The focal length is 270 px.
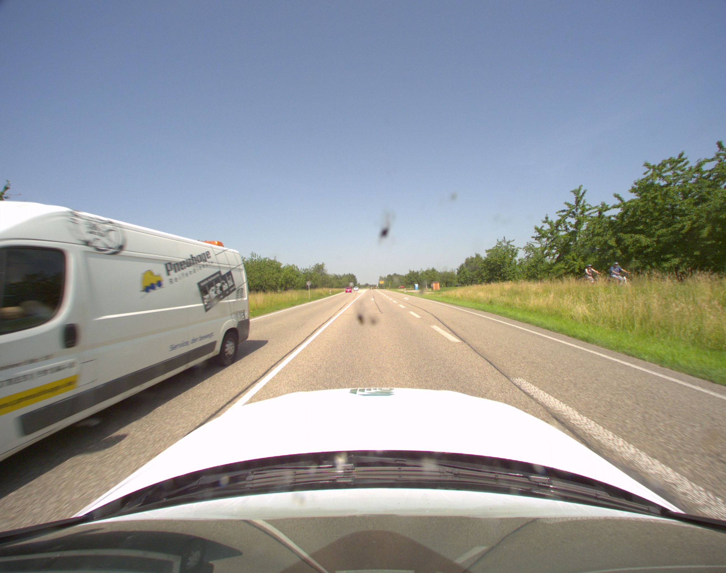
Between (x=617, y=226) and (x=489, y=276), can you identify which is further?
(x=489, y=276)

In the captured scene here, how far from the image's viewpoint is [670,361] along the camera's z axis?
4841 millimetres

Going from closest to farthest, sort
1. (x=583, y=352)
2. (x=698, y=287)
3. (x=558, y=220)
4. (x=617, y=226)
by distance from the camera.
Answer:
(x=583, y=352) → (x=698, y=287) → (x=617, y=226) → (x=558, y=220)

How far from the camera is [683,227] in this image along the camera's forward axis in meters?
15.2

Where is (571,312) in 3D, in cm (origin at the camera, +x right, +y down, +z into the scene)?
(856, 115, 1145)

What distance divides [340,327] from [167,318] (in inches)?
278

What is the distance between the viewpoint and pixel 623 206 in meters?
17.6

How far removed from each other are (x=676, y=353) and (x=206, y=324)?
877 cm

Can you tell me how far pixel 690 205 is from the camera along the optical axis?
1647cm

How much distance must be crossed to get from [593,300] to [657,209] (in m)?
11.2

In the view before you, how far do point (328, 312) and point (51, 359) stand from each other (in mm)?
14745

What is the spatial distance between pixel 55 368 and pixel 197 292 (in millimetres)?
2154

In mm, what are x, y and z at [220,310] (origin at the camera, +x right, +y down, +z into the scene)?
(-2786, 473, 5114)

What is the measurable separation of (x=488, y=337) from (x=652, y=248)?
16.4 metres

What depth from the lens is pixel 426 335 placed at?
8.38 m

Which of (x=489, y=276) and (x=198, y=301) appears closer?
(x=198, y=301)

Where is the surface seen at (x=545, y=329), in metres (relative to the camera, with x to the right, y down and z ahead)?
(5.80, 1.45, 8.88)

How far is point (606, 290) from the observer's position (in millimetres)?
11588

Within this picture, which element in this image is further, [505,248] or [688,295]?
[505,248]

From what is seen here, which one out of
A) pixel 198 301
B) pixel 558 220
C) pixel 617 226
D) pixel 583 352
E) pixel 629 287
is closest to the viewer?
pixel 198 301

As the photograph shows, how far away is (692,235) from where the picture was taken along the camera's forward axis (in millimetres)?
15986

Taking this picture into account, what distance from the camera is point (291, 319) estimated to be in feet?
44.9

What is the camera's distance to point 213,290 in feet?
16.4
